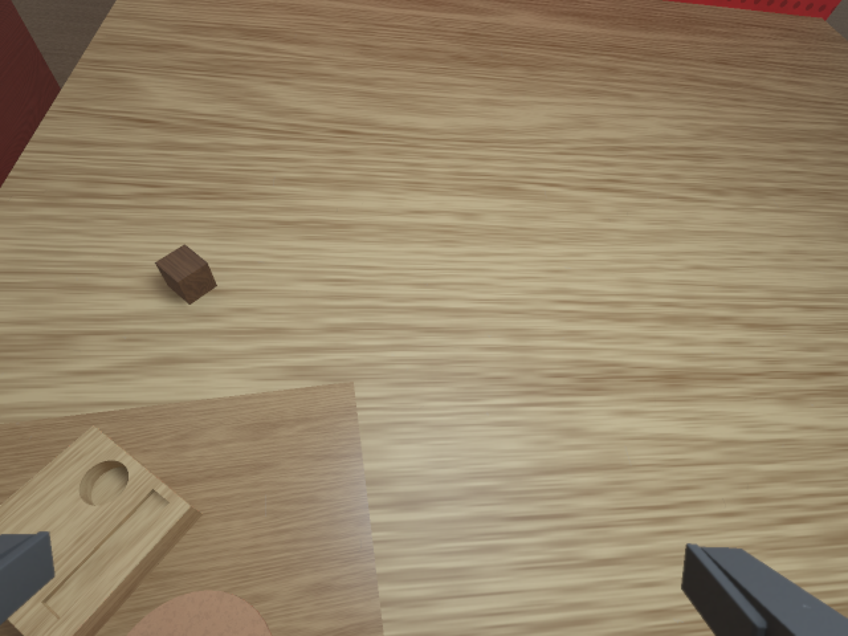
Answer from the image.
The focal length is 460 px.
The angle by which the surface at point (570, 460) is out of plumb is 90°.
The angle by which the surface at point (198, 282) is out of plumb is 0°.
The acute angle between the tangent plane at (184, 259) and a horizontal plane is 0°.
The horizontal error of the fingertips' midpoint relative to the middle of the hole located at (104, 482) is 0.17 m.
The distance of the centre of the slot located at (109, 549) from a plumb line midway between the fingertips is 0.14 m.
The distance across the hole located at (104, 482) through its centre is 0.03 m.
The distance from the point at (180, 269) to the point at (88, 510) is 0.18 m.
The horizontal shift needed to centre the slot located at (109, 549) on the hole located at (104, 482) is 0.04 m.
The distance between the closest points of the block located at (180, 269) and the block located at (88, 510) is 0.12 m.
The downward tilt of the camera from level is 56°.
